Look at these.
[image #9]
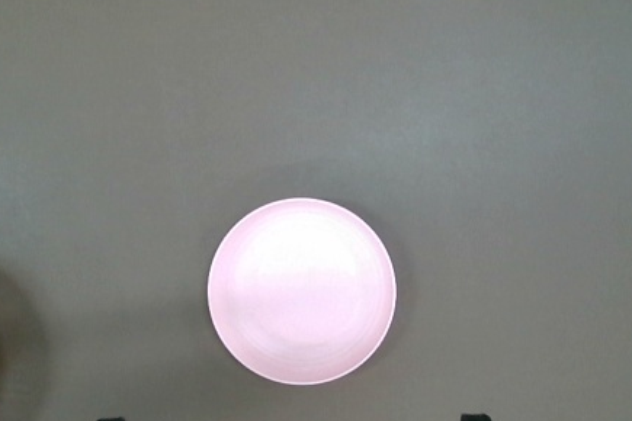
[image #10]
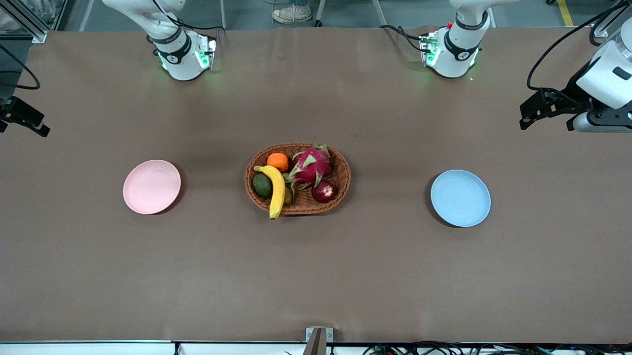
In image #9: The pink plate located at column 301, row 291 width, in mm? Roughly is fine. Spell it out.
one hundred ninety-seven millimetres
